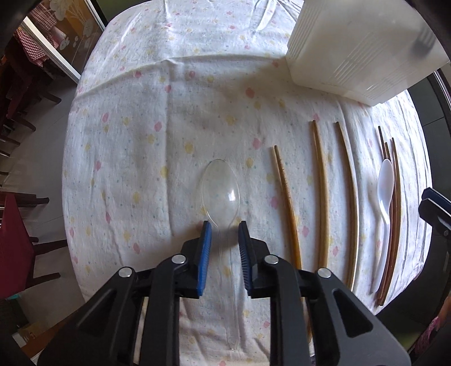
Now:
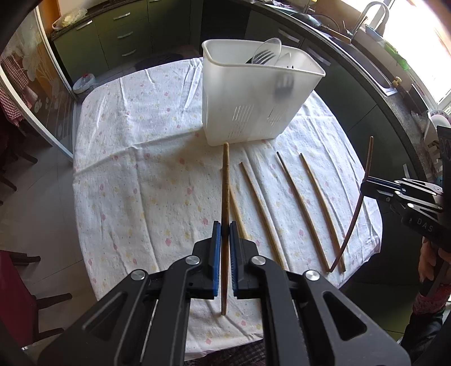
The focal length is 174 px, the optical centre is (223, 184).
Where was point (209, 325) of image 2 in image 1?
[230, 349]
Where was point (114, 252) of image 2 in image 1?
[106, 227]
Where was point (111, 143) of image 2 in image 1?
[135, 57]
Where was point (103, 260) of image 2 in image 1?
[88, 233]
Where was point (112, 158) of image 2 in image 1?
[131, 75]
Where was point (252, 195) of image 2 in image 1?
[345, 176]
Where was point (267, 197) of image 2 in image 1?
[361, 185]
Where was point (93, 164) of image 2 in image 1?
[102, 84]
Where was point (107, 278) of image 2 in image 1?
[93, 261]
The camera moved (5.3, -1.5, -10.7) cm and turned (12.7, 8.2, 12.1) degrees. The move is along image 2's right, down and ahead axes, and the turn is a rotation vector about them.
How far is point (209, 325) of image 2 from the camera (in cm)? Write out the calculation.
Same point in image 1: (230, 349)
Lens distortion: too large to triangulate
Depth ≈ 18.7 cm
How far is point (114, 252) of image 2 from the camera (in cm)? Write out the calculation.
Same point in image 1: (106, 227)
Lens distortion: too large to triangulate
Depth ≈ 20.4 cm
